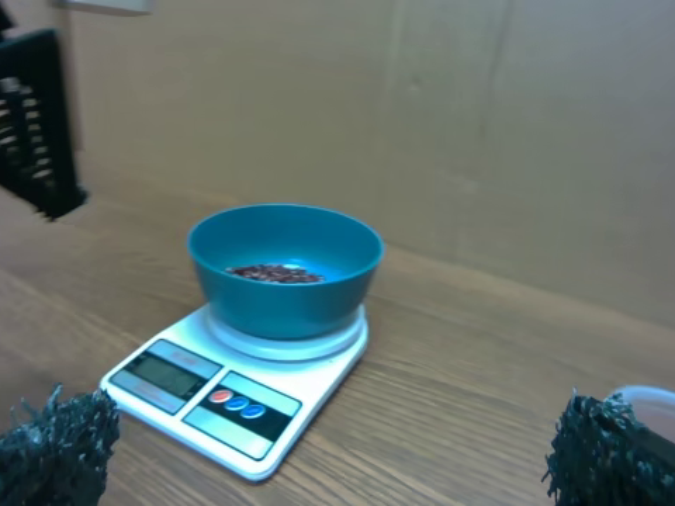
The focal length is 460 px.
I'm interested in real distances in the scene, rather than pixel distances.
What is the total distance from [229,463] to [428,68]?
50.9cm

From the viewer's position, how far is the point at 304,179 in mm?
722

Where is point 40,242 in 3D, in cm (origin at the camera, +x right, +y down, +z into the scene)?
(-37.5, -1.3, 57.4)

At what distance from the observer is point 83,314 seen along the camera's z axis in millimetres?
442

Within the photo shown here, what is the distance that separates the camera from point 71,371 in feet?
1.213

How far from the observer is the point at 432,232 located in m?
0.646

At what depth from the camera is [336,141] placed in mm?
675

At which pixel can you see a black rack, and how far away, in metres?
(9, 104), 0.176 metres

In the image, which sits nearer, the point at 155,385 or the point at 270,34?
the point at 155,385

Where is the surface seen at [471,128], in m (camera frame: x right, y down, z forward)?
(0.172, -0.159, 0.580)

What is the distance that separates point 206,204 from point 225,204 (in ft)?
0.104

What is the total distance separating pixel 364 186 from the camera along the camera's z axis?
2.218ft

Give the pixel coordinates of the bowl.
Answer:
[284,287]

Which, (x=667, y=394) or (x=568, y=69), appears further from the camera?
(x=568, y=69)

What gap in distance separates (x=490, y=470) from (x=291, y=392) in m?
0.151

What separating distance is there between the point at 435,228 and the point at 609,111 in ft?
0.821

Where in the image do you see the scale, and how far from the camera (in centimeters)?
(218, 408), 32.6 centimeters

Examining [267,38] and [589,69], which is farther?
[267,38]

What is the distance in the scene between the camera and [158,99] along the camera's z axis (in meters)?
0.819

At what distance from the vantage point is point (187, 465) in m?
0.301
